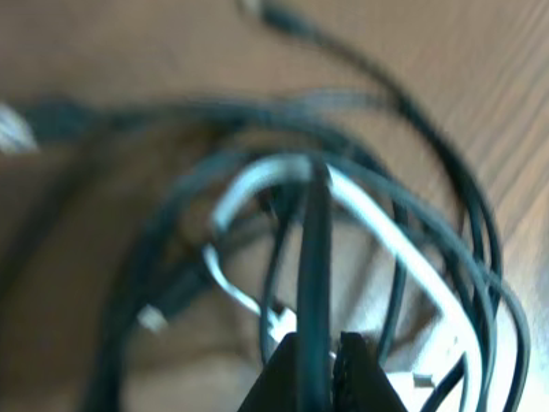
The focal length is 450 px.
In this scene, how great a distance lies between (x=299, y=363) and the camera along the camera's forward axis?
7.8cm

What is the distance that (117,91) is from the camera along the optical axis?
0.176 m

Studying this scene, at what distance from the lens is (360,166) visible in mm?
175

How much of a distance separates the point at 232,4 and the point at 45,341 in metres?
0.145

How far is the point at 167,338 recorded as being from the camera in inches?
6.56

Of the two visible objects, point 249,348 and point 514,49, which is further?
point 514,49

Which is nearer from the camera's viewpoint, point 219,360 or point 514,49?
point 219,360

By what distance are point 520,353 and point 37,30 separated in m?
0.229

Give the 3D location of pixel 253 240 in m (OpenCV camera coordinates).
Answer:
(-0.007, 0.013, 0.172)

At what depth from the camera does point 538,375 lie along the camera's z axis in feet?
0.569

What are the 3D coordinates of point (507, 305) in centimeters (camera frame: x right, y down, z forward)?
(9.7, 4.2, 17.6)

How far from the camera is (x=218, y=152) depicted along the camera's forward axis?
17.6 centimetres

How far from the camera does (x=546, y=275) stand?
0.179m

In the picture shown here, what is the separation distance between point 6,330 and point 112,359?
0.037 meters

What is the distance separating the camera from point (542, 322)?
0.176 meters

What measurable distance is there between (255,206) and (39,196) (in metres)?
0.077

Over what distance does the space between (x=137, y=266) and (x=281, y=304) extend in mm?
54

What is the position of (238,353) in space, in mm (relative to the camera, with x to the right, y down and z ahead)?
(-13, 55, 167)

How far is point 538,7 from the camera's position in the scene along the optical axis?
0.634 feet

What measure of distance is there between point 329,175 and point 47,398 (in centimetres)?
12.6
